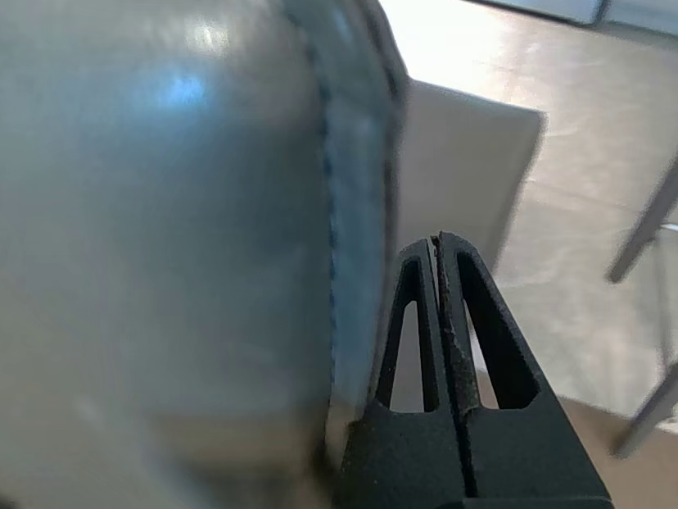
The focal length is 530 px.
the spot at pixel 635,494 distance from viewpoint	78.6 cm
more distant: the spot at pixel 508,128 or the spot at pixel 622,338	The spot at pixel 622,338
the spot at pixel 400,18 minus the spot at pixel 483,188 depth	164.4 cm
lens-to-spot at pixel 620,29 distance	205.7 cm
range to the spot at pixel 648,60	188.4 cm
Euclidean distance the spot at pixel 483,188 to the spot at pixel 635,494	70.0 cm
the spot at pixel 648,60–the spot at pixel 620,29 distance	25.3 cm
